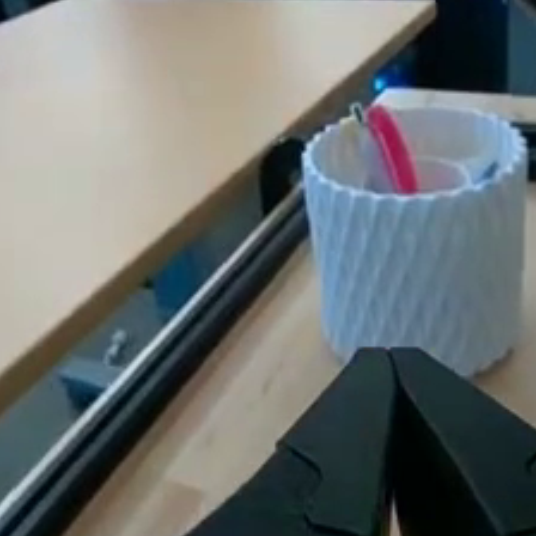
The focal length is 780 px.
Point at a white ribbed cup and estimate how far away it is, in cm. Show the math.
Location: (419, 254)
Opposite edges: (311, 235), (523, 244)
Apparent size = √((523 − 311)² + (244 − 235)²) = 212 px
Actual size ≈ 10.8 cm
Depth = focal length × actual size ÷ apparent size = 780 × 10.8 ÷ 212 = 39.7 cm
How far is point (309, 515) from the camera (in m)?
0.06
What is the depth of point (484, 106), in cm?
73.3
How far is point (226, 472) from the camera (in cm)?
38.2
